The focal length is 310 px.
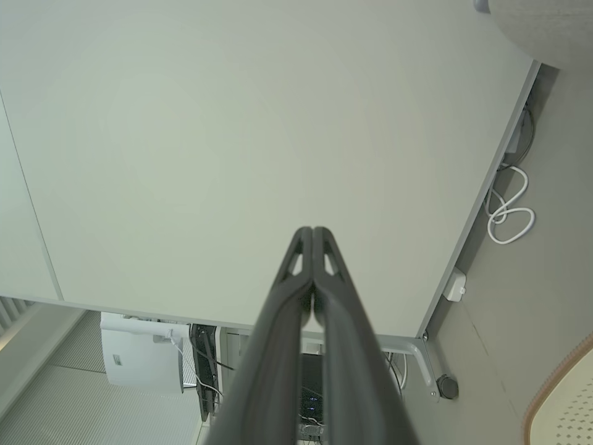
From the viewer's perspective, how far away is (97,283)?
3.097 ft

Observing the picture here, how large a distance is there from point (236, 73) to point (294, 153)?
8.11 inches

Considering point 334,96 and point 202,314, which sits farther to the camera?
point 202,314

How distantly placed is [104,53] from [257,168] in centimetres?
38.5

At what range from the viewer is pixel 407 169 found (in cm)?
71.4

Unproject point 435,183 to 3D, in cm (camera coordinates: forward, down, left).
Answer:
(72.8, -9.7, -34.4)

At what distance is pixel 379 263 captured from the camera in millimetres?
858

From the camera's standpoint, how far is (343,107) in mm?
654

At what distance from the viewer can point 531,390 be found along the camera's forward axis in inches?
22.90

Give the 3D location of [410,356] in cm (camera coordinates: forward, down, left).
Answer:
(118.8, 54.1, -45.7)

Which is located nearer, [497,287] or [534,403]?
[534,403]

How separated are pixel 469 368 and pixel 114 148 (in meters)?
1.084

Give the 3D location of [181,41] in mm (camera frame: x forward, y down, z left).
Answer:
(608, -361, 231)

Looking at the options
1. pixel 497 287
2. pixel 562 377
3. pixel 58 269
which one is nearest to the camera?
pixel 562 377

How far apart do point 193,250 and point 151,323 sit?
0.465 m

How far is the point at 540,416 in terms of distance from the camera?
399mm

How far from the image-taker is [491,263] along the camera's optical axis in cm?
77.0

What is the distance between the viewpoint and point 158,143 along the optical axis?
2.352 ft

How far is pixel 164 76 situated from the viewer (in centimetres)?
64.2

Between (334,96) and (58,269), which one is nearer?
(334,96)

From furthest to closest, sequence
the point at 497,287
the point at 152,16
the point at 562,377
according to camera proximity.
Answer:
1. the point at 497,287
2. the point at 152,16
3. the point at 562,377

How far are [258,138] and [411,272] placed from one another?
0.567 metres

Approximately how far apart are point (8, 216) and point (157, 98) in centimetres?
57.7
